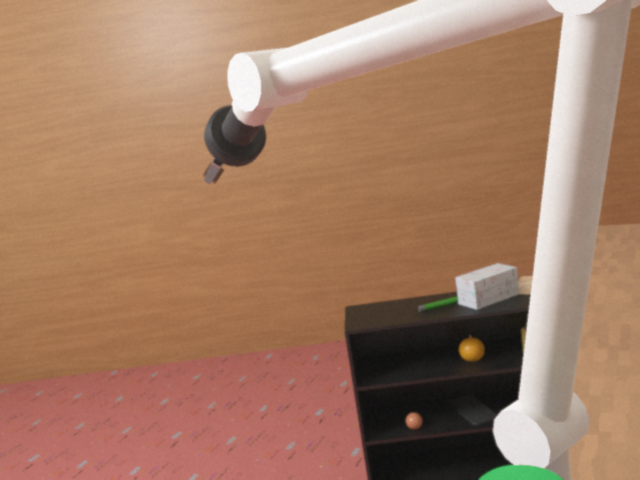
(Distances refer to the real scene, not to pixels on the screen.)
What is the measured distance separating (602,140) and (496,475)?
278 mm

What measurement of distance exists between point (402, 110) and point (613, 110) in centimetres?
293.7

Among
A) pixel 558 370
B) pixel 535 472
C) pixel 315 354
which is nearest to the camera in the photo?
pixel 535 472

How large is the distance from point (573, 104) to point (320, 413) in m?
2.533

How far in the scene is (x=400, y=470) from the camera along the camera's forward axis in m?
1.847

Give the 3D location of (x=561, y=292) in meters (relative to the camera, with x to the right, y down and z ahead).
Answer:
(0.201, 0.044, 0.577)

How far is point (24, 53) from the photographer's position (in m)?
3.434

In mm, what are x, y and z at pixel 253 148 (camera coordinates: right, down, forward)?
(-84, -115, 873)

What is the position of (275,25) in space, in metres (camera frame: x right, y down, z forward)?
(-0.215, -1.036, 3.347)

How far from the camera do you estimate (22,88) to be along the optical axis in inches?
136.75

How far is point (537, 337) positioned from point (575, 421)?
101 millimetres

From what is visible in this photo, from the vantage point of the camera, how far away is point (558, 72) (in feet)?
1.741

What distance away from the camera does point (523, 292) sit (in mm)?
1724

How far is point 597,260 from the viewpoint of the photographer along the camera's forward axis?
153.7 cm

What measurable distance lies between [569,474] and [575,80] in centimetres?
36.8

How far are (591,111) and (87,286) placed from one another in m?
3.503

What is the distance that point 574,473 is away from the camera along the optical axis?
78.5 centimetres

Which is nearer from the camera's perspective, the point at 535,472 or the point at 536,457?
the point at 535,472

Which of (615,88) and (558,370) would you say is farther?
(558,370)

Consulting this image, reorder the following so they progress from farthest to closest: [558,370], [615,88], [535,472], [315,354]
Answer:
[315,354] → [558,370] → [535,472] → [615,88]

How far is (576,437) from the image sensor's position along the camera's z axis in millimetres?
643

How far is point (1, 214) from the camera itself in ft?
11.896
